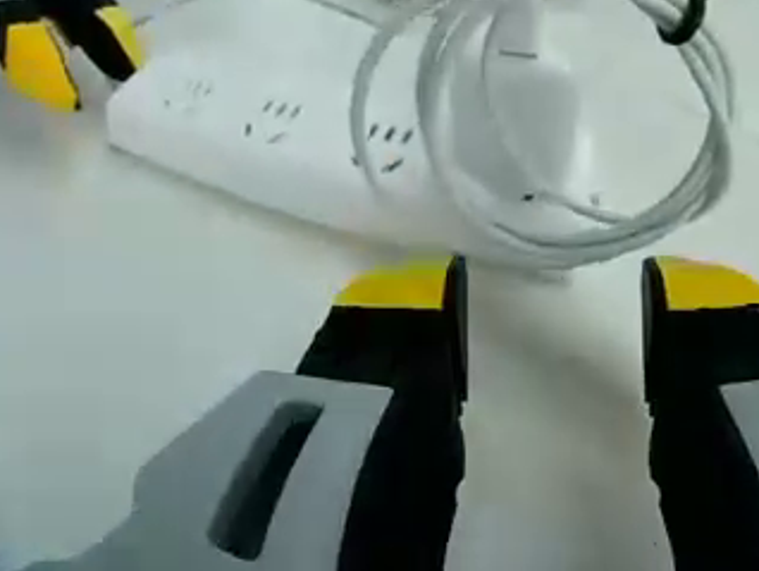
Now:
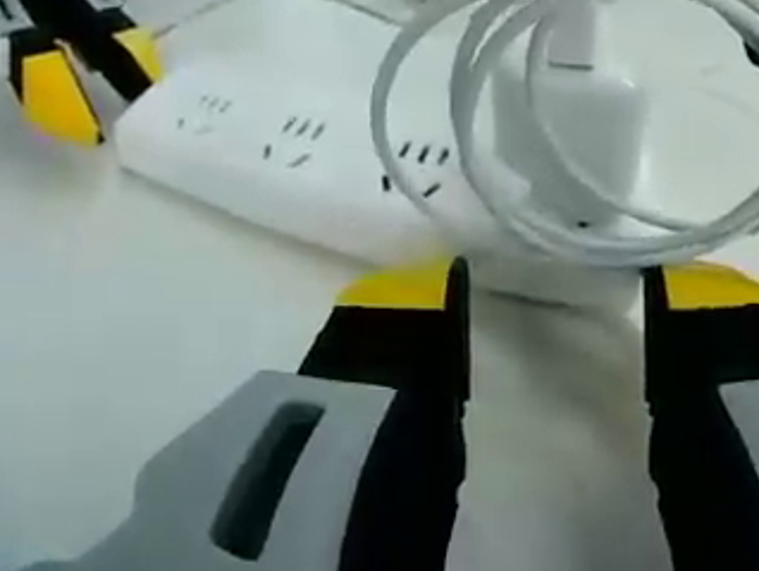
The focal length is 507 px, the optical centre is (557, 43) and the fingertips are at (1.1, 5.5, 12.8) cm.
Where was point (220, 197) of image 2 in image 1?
[203, 172]
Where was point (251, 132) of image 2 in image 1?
[233, 112]
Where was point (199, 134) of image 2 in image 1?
[184, 115]
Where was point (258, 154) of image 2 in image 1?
[240, 131]
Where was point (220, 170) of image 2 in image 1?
[204, 147]
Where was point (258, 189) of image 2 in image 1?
[239, 165]
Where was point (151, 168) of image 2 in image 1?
[137, 145]
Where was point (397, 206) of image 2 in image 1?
[365, 182]
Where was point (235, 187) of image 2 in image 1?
[217, 163]
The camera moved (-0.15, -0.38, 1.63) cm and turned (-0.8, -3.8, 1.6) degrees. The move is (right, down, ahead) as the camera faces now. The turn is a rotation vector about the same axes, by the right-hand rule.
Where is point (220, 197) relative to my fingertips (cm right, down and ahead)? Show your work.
In image 1: (203, 172)
Lens distortion: too large to triangulate
Estimated depth ≈ 14.5 cm
Right of the camera ≈ -12.0 cm
Down from the camera ≈ 5.4 cm
From the fingertips = (right, down, depth) - fingertips = (-12.0, 5.4, 14.5) - (1.1, 5.5, 12.8) = (-13.1, -0.1, 1.7) cm
Would closing now pinch that exact spot? no
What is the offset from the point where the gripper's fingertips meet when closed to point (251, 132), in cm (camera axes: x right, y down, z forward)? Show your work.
In image 1: (233, 112)
Lens distortion: too large to triangulate
Estimated depth ≈ 16.5 cm
Right of the camera ≈ -11.6 cm
Down from the camera ≈ 3.4 cm
From the fingertips = (right, down, depth) - fingertips = (-11.6, 3.4, 16.5) - (1.1, 5.5, 12.8) = (-12.7, -2.1, 3.7) cm
Would closing now pinch that exact spot? no
